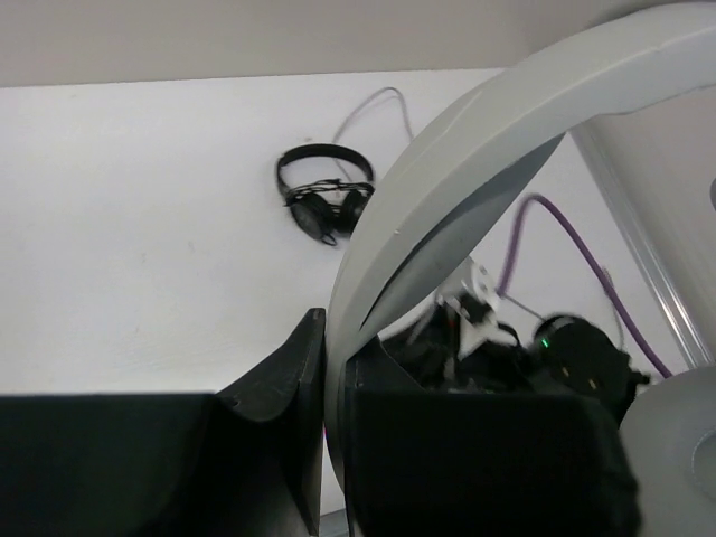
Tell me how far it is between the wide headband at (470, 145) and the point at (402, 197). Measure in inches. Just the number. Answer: 0.7
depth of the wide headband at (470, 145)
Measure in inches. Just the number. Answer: 3.1
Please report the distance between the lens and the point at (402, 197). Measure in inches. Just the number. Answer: 3.5
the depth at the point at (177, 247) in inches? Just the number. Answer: 24.4
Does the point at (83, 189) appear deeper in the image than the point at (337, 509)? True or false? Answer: true
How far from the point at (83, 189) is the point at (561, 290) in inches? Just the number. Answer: 29.4
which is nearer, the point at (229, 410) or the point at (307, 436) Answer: point at (229, 410)
